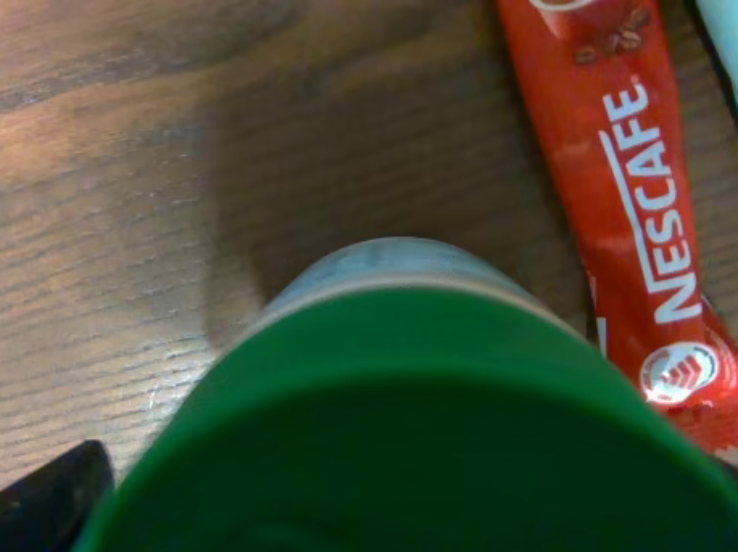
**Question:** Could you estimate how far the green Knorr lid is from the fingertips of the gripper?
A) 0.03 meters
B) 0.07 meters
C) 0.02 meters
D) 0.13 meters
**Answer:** A

